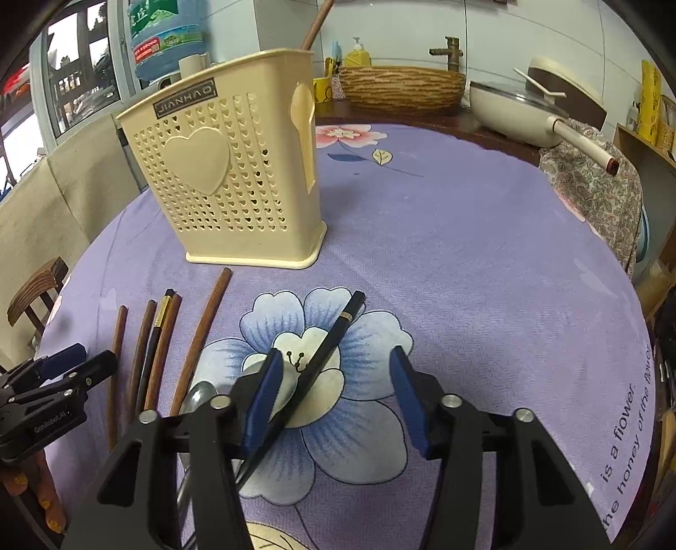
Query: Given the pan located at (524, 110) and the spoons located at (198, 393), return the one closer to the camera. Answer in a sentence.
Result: The spoons is the nearer one.
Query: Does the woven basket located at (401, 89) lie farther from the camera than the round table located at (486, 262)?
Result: yes
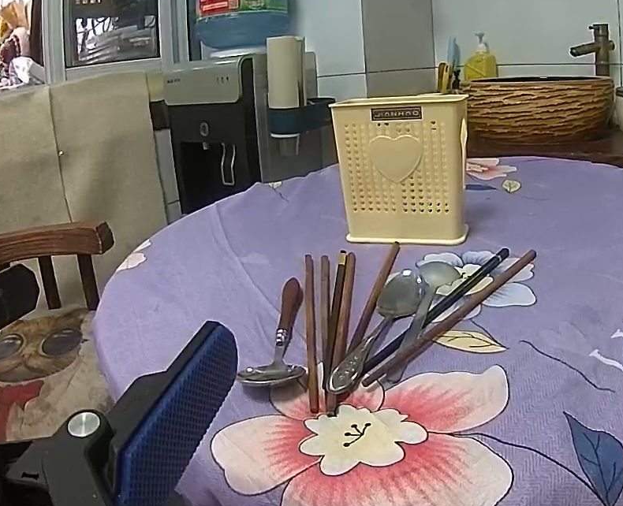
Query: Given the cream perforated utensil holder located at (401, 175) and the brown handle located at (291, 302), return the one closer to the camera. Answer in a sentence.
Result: The brown handle is the nearer one.
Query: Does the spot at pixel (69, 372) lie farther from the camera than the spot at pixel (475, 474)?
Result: yes
